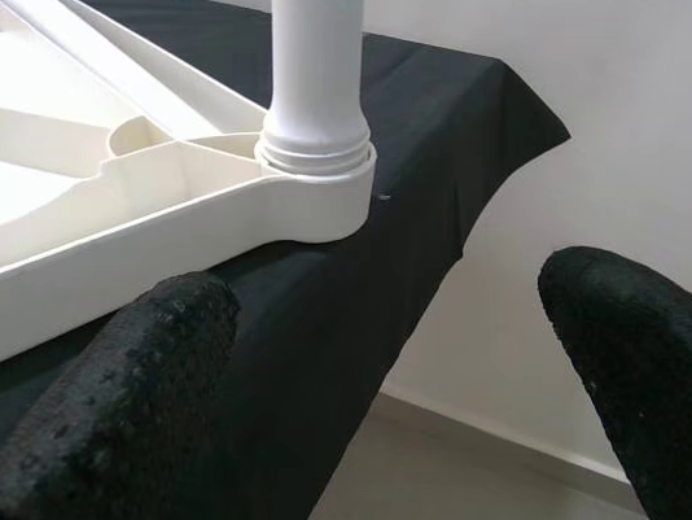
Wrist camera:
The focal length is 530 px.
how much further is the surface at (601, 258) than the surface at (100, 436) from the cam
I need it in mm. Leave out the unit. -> 29
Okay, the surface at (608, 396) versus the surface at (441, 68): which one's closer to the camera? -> surface at (608, 396)
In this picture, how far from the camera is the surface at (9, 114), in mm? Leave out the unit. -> 293
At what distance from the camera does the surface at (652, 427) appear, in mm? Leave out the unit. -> 70
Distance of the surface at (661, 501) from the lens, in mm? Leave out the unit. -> 69
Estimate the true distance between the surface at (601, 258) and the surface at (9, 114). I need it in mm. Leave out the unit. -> 318
